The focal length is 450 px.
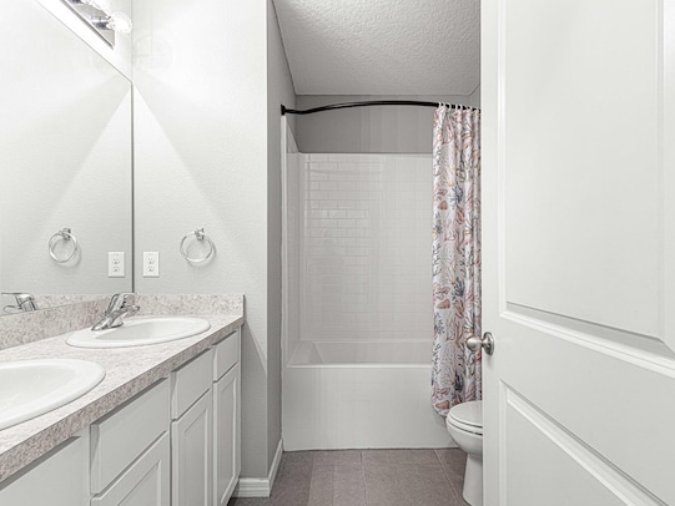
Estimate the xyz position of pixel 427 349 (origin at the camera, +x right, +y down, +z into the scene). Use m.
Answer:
(0.70, 0.75, 3.48)

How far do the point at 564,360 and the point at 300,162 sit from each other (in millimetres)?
2847

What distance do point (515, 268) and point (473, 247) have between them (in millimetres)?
1446

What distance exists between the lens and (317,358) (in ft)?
10.9

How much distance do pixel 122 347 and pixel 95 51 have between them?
51.2 inches

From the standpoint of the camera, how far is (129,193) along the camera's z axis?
84.4 inches

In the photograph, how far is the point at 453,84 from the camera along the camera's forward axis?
3346mm

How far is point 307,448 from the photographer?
2.58 meters

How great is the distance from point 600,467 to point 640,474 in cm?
11

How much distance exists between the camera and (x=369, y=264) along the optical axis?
3.56 metres

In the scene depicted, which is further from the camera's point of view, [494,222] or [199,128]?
[199,128]

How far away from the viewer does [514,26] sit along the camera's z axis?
3.52 feet

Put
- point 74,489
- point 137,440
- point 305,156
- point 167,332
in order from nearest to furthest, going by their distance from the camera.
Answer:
point 74,489 → point 137,440 → point 167,332 → point 305,156

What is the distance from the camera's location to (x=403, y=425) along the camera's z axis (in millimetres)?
2597

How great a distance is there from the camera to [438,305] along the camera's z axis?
2.54 m

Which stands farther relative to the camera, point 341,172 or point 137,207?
point 341,172

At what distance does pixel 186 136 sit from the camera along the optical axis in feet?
7.08

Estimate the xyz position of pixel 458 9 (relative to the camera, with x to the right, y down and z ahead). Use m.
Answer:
(0.65, -1.30, 2.39)

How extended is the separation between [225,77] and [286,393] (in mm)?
1726

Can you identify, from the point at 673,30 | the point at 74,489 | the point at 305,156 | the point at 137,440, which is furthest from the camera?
the point at 305,156

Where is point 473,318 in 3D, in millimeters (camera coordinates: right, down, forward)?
(758, 365, 2486)

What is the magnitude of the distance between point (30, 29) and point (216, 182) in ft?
2.87

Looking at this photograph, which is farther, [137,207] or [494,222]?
[137,207]
